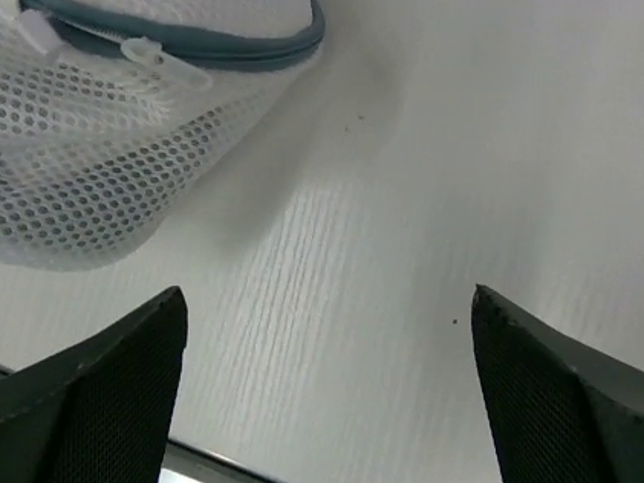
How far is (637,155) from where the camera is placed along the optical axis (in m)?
0.233

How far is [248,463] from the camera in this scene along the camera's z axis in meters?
0.275

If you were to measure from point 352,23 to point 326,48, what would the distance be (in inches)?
0.62

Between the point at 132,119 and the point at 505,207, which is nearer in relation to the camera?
the point at 132,119

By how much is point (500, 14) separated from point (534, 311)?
125mm

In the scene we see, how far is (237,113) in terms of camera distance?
0.677 ft

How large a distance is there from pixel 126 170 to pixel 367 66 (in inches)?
4.78

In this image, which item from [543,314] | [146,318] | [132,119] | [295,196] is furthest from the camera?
[295,196]

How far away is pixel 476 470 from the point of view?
0.248 meters

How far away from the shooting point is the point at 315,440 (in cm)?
26.7

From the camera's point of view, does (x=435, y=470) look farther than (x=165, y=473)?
No

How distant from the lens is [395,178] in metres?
0.258

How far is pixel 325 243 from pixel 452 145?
69mm

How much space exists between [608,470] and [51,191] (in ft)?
0.551

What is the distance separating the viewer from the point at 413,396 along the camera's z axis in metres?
0.255

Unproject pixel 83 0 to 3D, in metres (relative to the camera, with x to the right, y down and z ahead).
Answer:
(-0.063, -0.064, 0.156)

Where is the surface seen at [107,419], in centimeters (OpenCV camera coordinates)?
(-3.5, 2.9, 10.0)

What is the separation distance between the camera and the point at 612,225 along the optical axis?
0.235 m

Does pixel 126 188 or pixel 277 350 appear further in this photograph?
pixel 277 350

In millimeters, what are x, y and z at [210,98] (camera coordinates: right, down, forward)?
(-35, -45, 187)

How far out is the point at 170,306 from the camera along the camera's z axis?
0.137 metres

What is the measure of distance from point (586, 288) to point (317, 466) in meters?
0.137

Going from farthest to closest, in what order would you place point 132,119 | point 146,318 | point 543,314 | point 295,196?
point 295,196 > point 543,314 > point 132,119 > point 146,318
